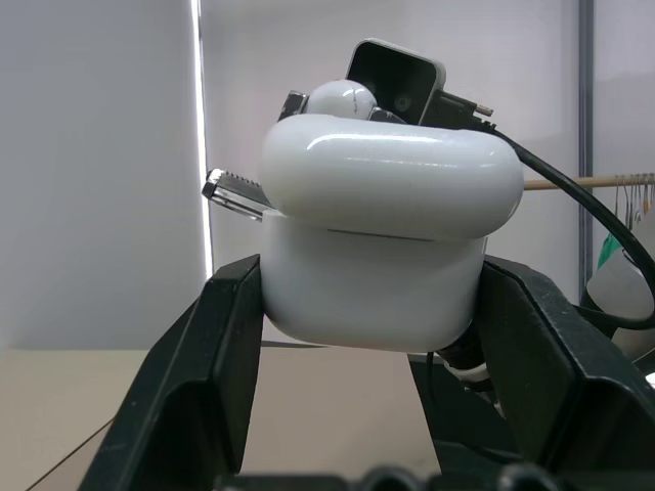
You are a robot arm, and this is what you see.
How far is the point at (24, 472) from me, looking through this camera?
[A] 1426 mm [B] 751 mm [C] 395 mm [D] 2708 mm
[C] 395 mm
How far is the point at (425, 333) from me, looking through this camera?
[A] 385 mm [B] 88 mm [C] 235 mm [D] 144 mm
[B] 88 mm
How far is the point at (357, 199) from me, looking through this camera?
[A] 18 mm [B] 35 mm [C] 70 mm
[C] 70 mm
How far is the point at (304, 313) from me, looking through this camera?
[A] 88 mm [B] 127 mm
[A] 88 mm
How far is the point at (390, 254) from me, looking through this camera?
[A] 84 mm [B] 138 mm
[A] 84 mm
